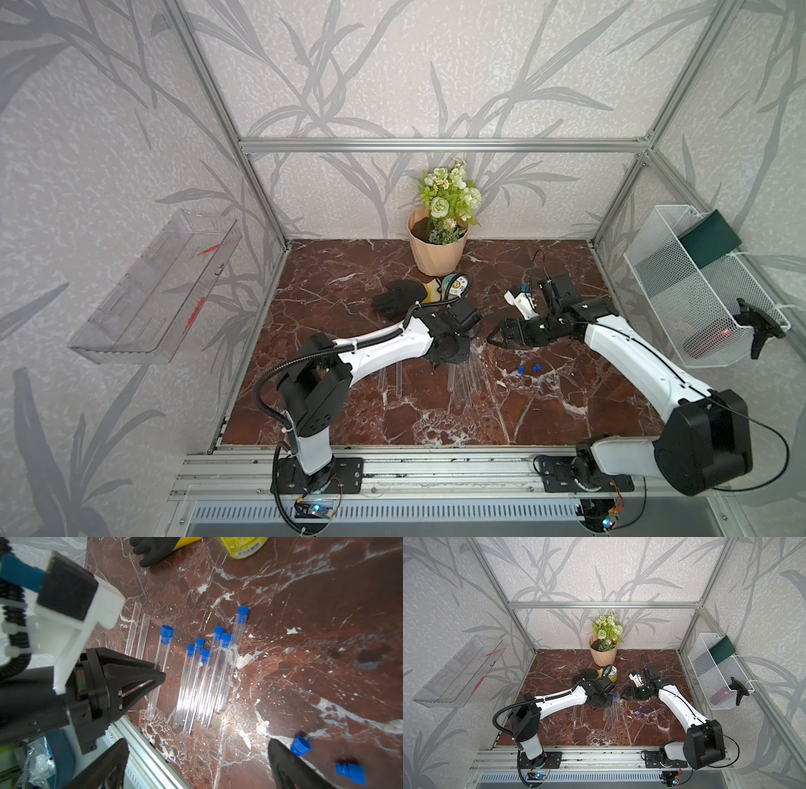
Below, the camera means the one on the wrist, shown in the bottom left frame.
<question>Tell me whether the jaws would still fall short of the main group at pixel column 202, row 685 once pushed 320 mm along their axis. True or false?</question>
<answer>False.</answer>
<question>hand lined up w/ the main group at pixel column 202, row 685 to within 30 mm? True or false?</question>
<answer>False.</answer>
